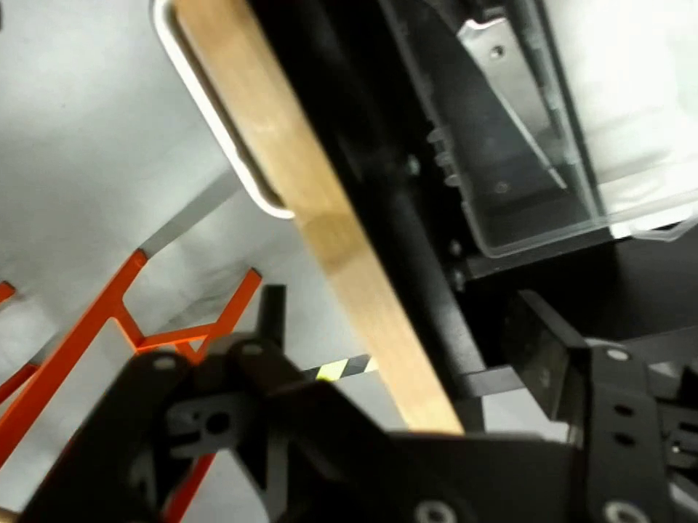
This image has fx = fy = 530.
Operator: Does pixel (141, 433) or pixel (576, 239) sit farther from the camera? Answer in a sentence.
Robot: Pixel (576, 239) lies farther out.
Operator: What's the z-distance of pixel (43, 289) from the camera? Tell me briefly.
Robot: About 129.5 centimetres from the camera.
Operator: I'm wondering how far pixel (43, 289) is from pixel (576, 239). Answer in a sentence.
Robot: It comes to 138.4 centimetres.
Operator: Hey, which is nearer the camera, pixel (153, 154) or pixel (213, 311)? Tell me briefly.
Robot: Pixel (153, 154), by the look of it.
Operator: Can you measure pixel (153, 154) to pixel (141, 433)? Tell me briefly.
Robot: About 107.1 centimetres.
